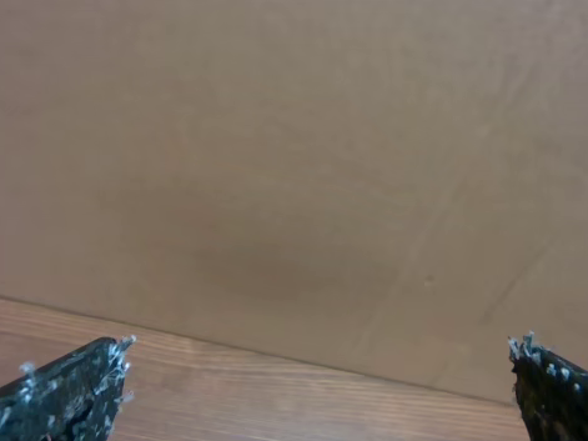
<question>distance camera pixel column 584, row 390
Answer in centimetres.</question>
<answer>6.9</answer>
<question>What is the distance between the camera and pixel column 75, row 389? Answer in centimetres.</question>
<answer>8.1</answer>
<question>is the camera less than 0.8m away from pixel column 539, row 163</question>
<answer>Yes.</answer>
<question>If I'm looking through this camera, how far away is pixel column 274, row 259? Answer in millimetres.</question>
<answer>503</answer>
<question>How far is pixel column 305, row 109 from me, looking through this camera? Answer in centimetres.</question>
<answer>37.3</answer>
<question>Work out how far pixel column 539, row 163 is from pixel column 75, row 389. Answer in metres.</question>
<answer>0.409</answer>
